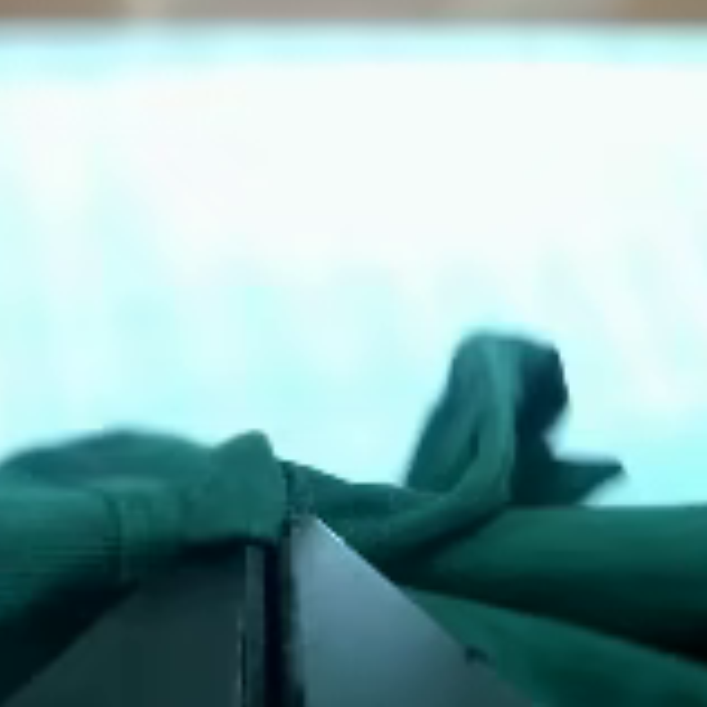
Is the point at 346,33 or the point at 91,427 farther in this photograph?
the point at 346,33

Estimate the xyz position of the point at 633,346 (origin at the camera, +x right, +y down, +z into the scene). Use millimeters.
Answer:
(194, -5, 761)

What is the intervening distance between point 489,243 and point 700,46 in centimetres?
32.9

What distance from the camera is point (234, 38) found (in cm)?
77.4

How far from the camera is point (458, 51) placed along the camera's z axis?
2.775 feet

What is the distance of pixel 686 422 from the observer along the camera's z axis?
742 millimetres

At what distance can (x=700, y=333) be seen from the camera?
78.8 centimetres

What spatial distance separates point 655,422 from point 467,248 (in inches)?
6.80

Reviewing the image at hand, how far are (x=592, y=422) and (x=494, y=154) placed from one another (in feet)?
0.721

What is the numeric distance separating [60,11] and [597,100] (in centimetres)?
42.0

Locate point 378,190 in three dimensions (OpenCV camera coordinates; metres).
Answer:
(0.017, -0.113, 0.752)

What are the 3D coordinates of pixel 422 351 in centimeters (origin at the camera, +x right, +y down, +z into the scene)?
(4.4, -0.1, 69.8)

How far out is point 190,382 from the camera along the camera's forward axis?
0.629m

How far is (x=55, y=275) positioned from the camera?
2.086ft

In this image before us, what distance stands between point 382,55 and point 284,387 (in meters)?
0.303

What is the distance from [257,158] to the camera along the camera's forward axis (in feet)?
2.391

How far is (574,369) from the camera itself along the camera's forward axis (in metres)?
0.733

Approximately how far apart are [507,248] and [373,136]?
0.125 meters

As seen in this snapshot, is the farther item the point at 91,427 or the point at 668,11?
the point at 668,11

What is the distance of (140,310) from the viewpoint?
64.3cm

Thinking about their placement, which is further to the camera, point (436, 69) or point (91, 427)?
point (436, 69)
